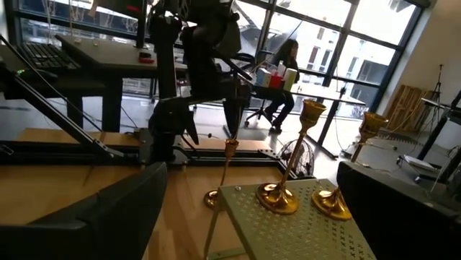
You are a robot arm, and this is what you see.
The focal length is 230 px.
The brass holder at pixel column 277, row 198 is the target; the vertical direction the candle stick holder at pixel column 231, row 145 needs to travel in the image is down.
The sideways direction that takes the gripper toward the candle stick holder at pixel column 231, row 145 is left.
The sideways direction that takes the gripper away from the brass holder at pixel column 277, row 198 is left.
